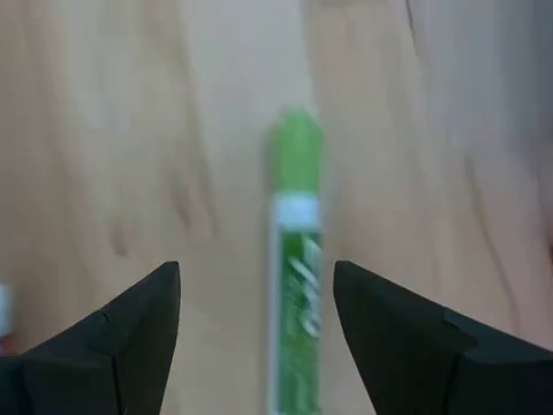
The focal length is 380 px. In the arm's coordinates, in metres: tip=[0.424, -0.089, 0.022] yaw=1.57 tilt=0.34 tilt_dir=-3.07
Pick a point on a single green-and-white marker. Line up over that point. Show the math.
Single green-and-white marker: pixel (297, 268)
Spot straight below the gripper: (251, 256)
Error right in the picture ≈ 0.015 m
Error up in the picture ≈ -0.002 m
Picture right, in the arm's axes = (cos(yaw), sin(yaw)) = (cos(1.57), sin(1.57)) = (0.001, 1.000)
Picture up, in the arm's axes = (-sin(yaw), cos(yaw)) = (-1.000, 0.001)
Move = error right × picture right + error up × picture up = 0.015 × (0.001, 1.000) + (-0.002) × (-1.000, 0.001) = (0.002, 0.015) m
Target = tip + move = (0.424, -0.089) + (0.002, 0.015) = (0.426, -0.074) m
Length of the move = √(0.002² + 0.015²) = 0.015 m
Lined up to begin with (within 0.02 m)? 0.015 < 0.02, so yes
